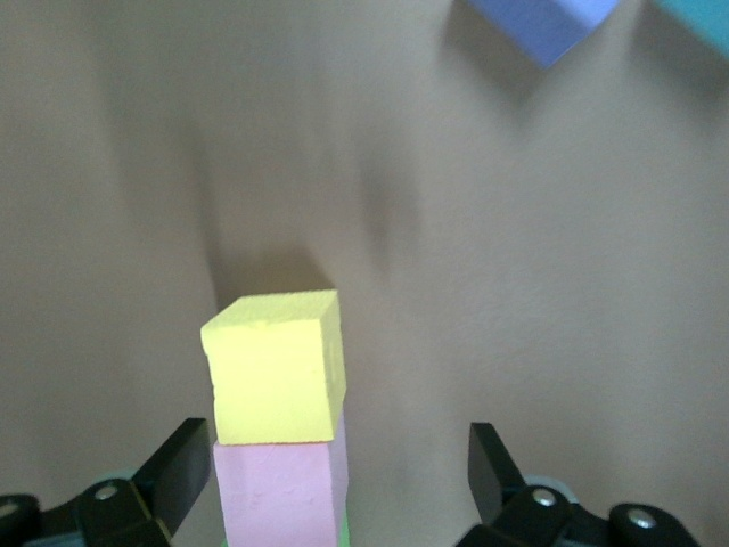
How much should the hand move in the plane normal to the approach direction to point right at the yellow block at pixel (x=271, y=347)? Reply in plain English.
To center the yellow block at pixel (x=271, y=347) on the tool axis, the gripper moves 34 mm left and 27 mm up.

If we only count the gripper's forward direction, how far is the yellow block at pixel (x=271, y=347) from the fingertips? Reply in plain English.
The forward offset of the yellow block at pixel (x=271, y=347) from the gripper's fingertips along the approach axis is 43 mm.

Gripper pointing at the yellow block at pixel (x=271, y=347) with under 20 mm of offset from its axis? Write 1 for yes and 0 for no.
0

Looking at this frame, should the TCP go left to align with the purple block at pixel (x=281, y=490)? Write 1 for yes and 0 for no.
1

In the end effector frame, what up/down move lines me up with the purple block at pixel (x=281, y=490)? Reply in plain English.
Seen from the wrist camera, the purple block at pixel (x=281, y=490) sits off the gripper axis vertically, at 47 mm down.

